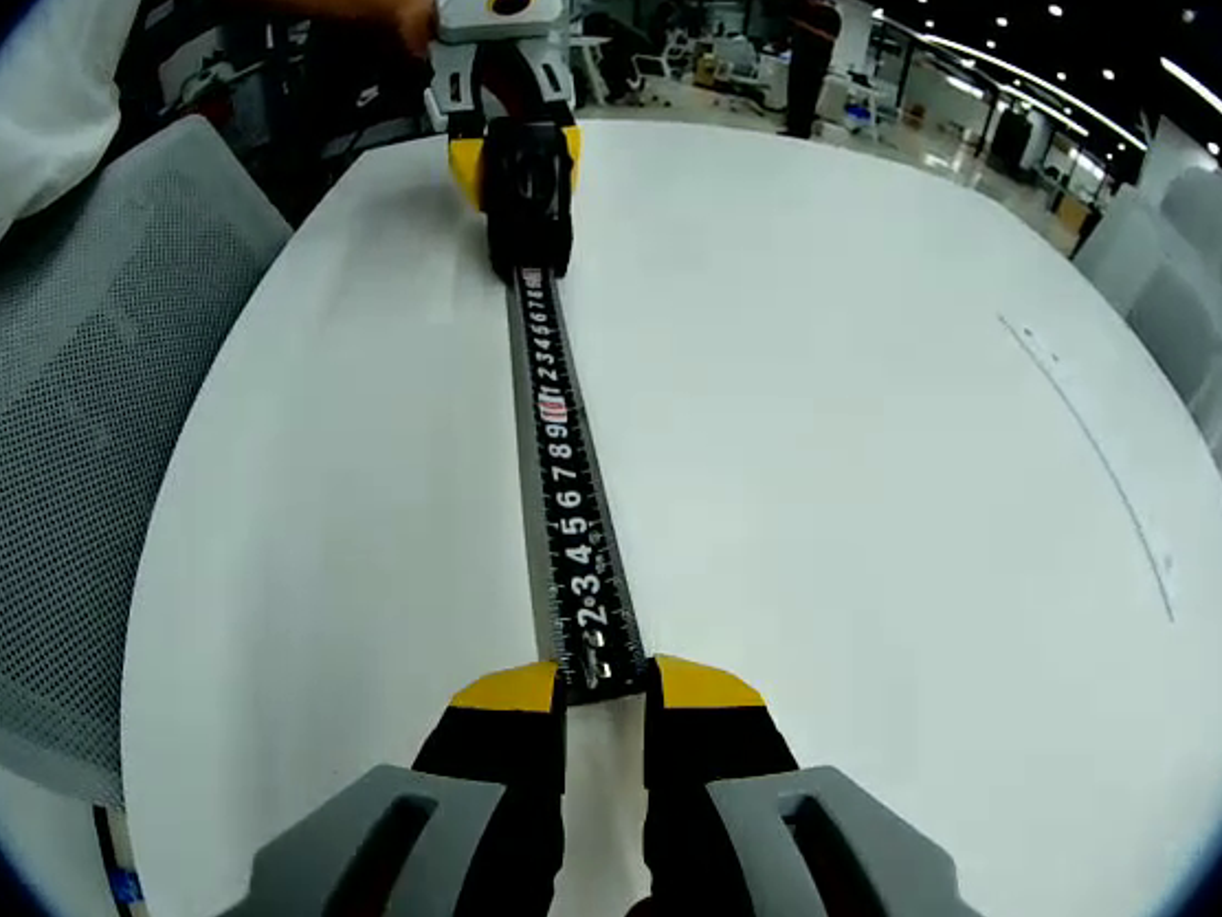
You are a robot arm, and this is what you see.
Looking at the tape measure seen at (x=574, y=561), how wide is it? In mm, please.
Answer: The true width of the tape measure seen at (x=574, y=561) is 27 millimetres.
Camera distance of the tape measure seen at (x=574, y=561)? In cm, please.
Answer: Along the camera's viewing axis, the tape measure seen at (x=574, y=561) is 13.9 centimetres out.
